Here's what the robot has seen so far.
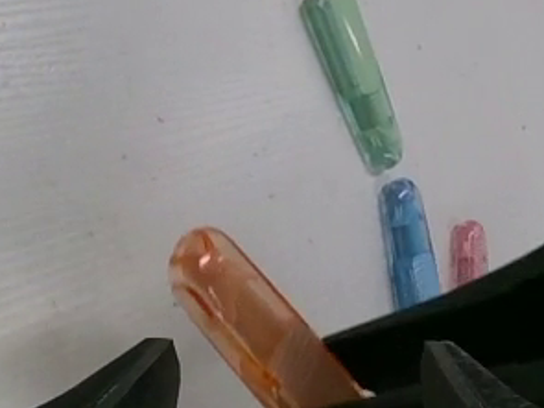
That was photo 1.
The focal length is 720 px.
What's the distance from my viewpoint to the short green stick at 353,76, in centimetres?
Looks like 32.2 centimetres.
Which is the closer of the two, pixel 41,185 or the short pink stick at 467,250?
Pixel 41,185 is closer to the camera.
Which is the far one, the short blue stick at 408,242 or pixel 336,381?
That's the short blue stick at 408,242.
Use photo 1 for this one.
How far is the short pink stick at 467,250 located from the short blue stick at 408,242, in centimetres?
roughly 5.9 centimetres
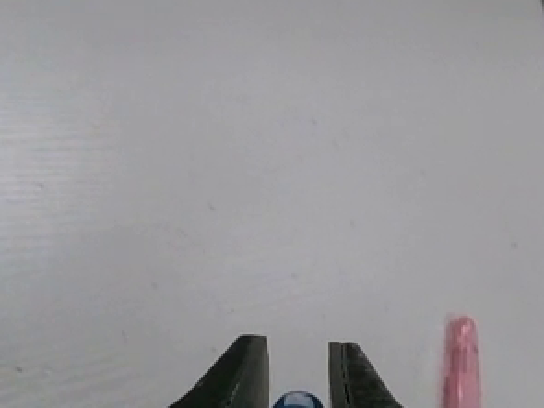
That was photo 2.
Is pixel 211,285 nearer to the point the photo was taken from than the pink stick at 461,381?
Yep.
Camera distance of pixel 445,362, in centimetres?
Around 43.1 centimetres.
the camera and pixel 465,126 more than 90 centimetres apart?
Nope.
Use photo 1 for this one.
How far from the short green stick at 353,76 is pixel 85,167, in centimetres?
The distance is about 13.7 centimetres.
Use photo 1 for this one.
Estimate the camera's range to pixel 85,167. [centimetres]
Depth: 23.1 centimetres.
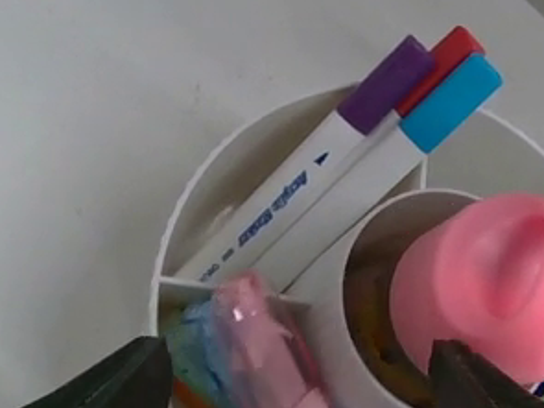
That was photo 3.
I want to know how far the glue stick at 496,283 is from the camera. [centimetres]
Somewhere near 14.3 centimetres.
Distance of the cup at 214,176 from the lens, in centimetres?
I'd say 21.3 centimetres.
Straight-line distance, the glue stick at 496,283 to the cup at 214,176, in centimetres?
~9.6 centimetres
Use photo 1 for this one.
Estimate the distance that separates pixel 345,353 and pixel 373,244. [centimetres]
13.1 centimetres
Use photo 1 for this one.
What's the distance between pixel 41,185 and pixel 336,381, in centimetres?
I get 10.4 centimetres.
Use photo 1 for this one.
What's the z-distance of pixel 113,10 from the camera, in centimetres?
It's about 24.8 centimetres away.
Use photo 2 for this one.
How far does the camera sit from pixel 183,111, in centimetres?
I'd say 33.1 centimetres.
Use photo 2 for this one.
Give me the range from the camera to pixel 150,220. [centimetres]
30.4 centimetres.
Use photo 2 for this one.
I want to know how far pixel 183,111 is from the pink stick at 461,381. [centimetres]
Straight line: 23.3 centimetres.
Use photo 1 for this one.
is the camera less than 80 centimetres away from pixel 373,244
Yep.
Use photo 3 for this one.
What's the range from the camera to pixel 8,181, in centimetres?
I'd estimate 28.5 centimetres.
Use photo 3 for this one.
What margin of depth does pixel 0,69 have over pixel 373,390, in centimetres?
12.9 centimetres.
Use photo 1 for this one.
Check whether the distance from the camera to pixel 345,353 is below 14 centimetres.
Nope.
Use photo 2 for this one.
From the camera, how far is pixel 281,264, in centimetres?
Looks like 35.2 centimetres.
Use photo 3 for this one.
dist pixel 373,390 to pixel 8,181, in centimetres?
Around 17.7 centimetres, point to point.
